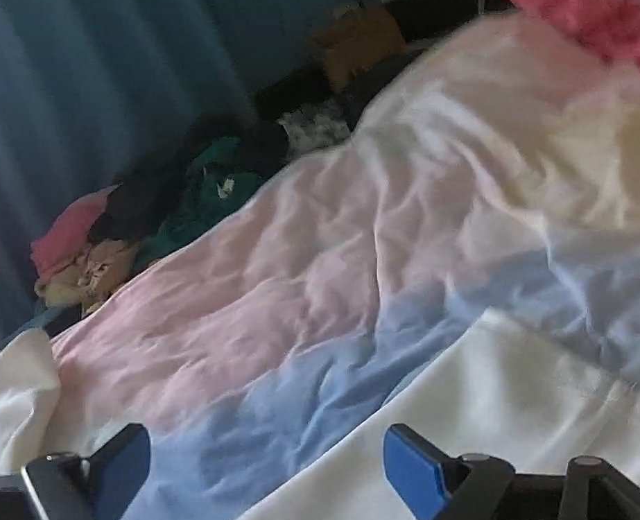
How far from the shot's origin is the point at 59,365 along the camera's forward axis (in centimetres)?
51.6

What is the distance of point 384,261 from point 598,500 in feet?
1.254

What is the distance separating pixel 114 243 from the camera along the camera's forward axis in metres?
1.230

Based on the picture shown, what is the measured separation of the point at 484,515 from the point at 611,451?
17.9 centimetres

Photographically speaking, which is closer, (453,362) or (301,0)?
(453,362)

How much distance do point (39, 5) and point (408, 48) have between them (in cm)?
110.6

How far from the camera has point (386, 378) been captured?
343mm

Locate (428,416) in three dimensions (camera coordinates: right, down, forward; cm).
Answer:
(6.1, 8.4, 26.9)

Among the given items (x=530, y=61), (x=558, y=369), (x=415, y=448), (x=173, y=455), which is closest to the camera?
(x=415, y=448)

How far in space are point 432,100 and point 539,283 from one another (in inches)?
14.04

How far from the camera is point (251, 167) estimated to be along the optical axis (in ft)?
4.009

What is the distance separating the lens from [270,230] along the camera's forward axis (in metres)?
0.561

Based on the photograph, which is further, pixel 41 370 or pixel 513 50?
pixel 513 50

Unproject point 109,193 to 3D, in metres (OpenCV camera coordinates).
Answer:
(-0.607, -0.207, 1.419)

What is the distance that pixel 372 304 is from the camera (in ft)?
1.383

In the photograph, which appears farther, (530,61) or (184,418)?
(530,61)

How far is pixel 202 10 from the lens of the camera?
1.471 metres

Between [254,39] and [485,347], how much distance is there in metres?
1.541

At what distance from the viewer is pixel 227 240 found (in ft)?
1.885

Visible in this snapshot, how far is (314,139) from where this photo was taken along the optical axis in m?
1.343

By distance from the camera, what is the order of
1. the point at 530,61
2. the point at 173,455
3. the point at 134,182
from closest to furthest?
the point at 173,455, the point at 530,61, the point at 134,182

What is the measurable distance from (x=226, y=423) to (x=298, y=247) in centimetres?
21.6

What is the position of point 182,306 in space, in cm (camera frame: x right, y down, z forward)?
(-13.9, 4.7, 51.3)
